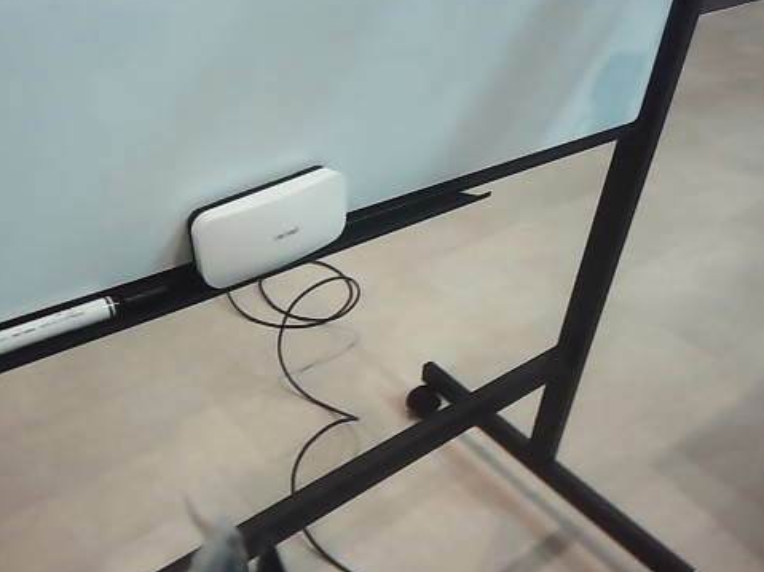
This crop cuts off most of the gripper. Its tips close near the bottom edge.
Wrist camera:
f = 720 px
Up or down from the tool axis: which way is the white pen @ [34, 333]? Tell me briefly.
Go down.
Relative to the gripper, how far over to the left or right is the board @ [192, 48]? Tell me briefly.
That's 0.073 m to the left.
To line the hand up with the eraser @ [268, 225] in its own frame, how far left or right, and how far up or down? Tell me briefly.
You'd move 0.030 m to the left and 0.145 m down.
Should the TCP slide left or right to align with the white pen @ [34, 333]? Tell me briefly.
Left.
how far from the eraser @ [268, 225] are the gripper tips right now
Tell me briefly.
0.440 m from the fingertips.
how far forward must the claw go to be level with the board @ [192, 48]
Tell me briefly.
About 0.404 m, forward only.
